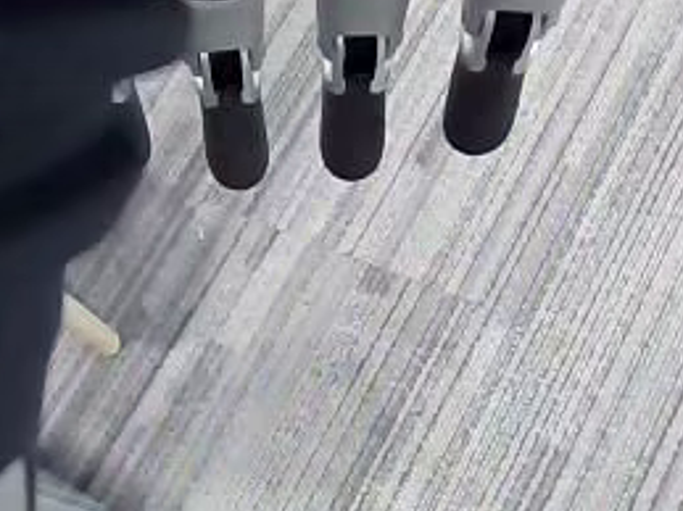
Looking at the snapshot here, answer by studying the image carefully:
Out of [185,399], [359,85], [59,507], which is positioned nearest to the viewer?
[359,85]

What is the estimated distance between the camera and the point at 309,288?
2.553ft

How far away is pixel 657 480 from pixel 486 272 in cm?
21.3

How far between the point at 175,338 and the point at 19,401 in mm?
733

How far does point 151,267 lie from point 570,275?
0.396m

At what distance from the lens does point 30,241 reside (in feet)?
0.203

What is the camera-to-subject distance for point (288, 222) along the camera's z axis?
820mm

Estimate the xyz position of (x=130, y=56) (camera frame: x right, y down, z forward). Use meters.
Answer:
(-0.017, -0.016, 0.065)

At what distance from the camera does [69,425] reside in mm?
764

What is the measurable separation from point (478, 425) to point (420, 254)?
16.7cm

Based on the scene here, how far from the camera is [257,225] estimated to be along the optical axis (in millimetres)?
826

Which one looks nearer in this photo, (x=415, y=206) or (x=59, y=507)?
(x=59, y=507)

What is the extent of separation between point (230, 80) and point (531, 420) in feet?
1.849

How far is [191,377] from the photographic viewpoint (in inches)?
29.93

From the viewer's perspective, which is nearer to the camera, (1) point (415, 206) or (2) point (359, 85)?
(2) point (359, 85)

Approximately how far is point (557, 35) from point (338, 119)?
72.2 cm

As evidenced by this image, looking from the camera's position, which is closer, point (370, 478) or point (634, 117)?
point (370, 478)

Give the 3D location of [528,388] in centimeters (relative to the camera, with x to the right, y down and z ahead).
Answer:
(14.8, 10.8, 69.1)

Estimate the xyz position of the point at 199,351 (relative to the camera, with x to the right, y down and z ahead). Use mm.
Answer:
(-135, 91, 772)

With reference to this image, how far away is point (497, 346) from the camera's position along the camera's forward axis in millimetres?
712

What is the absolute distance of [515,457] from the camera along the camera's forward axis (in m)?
0.666

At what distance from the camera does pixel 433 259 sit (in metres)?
0.764

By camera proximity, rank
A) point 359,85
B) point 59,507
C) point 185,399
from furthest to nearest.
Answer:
point 185,399 → point 59,507 → point 359,85
